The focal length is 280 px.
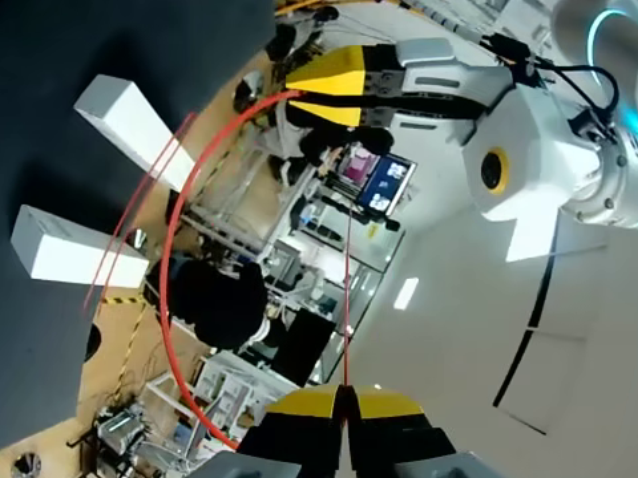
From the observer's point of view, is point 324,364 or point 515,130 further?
point 324,364

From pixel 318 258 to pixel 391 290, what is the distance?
1752 millimetres

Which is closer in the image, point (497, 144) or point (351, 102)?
point (497, 144)

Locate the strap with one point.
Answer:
[164,258]

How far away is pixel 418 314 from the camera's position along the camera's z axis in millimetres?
3755

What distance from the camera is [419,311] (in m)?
3.76

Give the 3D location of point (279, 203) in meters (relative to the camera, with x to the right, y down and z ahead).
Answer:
(-0.633, -0.568, 4.465)

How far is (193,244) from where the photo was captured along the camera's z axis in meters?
2.40

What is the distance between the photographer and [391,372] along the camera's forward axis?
11.225 feet

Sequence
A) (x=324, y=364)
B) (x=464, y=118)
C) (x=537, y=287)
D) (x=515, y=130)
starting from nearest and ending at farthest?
(x=515, y=130)
(x=464, y=118)
(x=537, y=287)
(x=324, y=364)

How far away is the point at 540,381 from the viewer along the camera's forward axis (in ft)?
3.66

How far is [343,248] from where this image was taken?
20.239 ft

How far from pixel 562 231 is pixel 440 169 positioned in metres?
2.13

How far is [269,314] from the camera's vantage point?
2.14m

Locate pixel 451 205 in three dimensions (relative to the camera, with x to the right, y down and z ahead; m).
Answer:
(2.121, -0.584, 4.166)

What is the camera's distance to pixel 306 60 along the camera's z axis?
2.33 meters

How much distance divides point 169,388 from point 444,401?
3.33m

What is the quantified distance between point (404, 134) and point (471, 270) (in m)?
1.85
